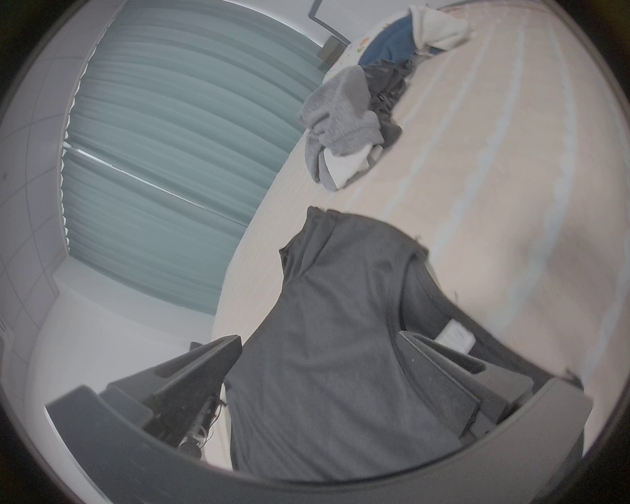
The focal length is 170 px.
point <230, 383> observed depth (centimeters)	37.1
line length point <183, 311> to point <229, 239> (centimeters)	143.6
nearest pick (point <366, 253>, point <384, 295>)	point <384, 295>
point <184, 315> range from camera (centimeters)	195.3
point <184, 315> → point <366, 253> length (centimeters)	273.8
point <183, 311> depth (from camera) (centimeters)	197.4
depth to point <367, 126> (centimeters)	19.1
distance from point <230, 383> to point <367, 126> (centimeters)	64.3
